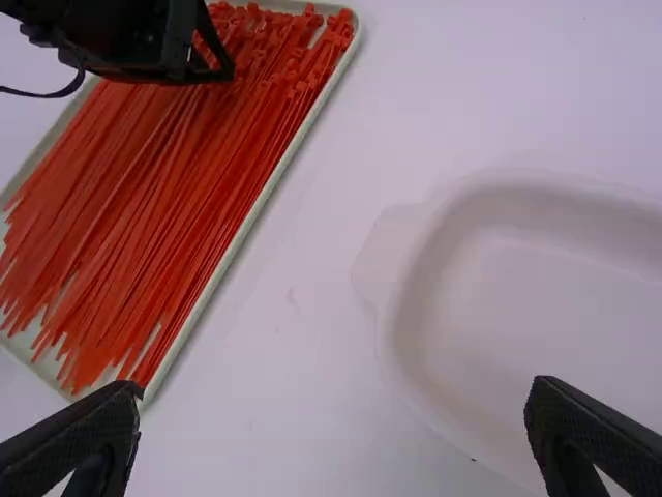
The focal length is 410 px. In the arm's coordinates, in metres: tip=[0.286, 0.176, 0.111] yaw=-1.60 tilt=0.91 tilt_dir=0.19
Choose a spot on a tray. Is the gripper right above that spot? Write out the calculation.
Tray: pixel (251, 212)
Spot straight below the gripper: (408, 421)
Gap right in the picture ≈ -0.098 m
Gap up in the picture ≈ 0.139 m
Picture right, in the arm's axes = (cos(yaw), sin(yaw)) = (cos(-1.60), sin(-1.60)) = (-0.029, -1.000)
Picture up, in the arm's axes = (-sin(yaw), cos(yaw)) = (1.000, -0.029)
Move = gap right × picture right + gap up × picture up = -0.098 × (-0.029, -1.000) + 0.139 × (1.000, -0.029) = (0.142, 0.094) m
Goal = tip + move = (0.286, 0.176) + (0.142, 0.094) = (0.428, 0.270) m
Length of the move = √(0.142² + 0.094²) = 0.170 m
Lined up (within 0.02 m)? 0.170 ≥ 0.02, so no
